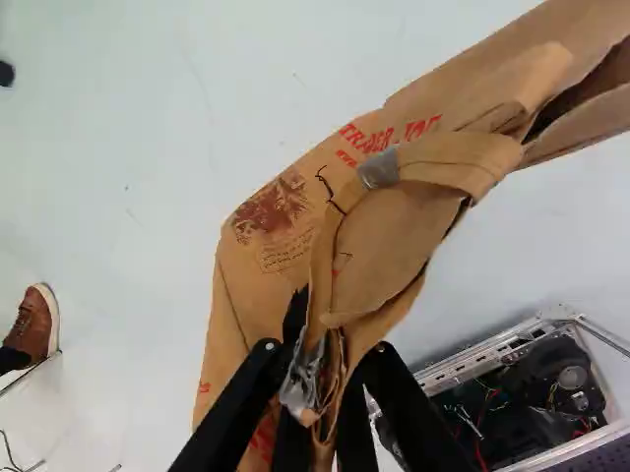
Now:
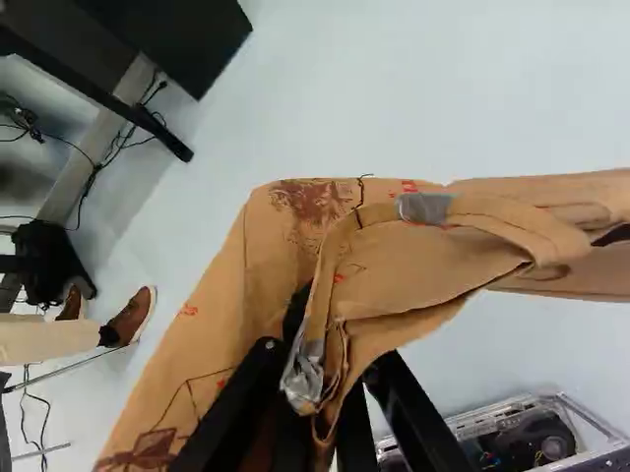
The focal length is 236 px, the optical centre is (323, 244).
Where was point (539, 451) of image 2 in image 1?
[555, 383]
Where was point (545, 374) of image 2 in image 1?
[552, 291]
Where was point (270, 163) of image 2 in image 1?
[134, 54]
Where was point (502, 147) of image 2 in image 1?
out of view
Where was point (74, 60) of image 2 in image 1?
out of view
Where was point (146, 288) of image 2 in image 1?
[33, 289]
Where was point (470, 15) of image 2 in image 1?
out of view
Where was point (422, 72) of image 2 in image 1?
out of view
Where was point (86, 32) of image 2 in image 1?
out of view
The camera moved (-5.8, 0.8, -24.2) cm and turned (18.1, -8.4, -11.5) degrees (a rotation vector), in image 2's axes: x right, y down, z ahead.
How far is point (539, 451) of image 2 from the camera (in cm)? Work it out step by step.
Same point in image 1: (555, 383)
Lens distortion: too large to triangulate
Depth by eye ≈ 49.5 cm
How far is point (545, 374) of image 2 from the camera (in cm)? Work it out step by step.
Same point in image 1: (552, 291)
Lens distortion: too large to triangulate
Depth by eye ≈ 60.9 cm
